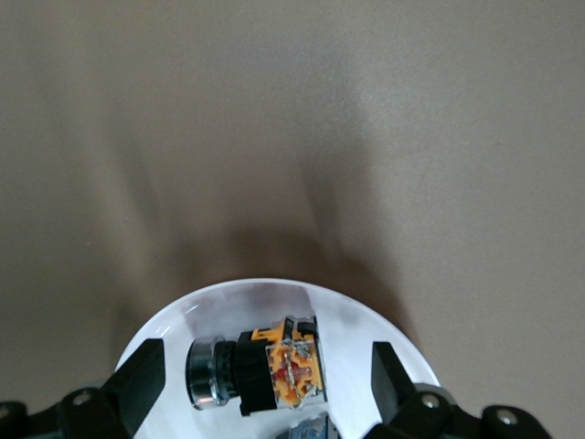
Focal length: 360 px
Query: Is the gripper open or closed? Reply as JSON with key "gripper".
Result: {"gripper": "open"}
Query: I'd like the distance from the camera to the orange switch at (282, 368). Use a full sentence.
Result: The distance from the camera to the orange switch at (282, 368) comes out to 17cm.
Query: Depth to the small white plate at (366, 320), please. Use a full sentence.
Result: Looking through the camera, the small white plate at (366, 320) is about 19cm away.
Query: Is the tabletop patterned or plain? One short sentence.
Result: The tabletop is plain, with no printed pattern.
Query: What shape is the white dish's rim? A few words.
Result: Round and curved
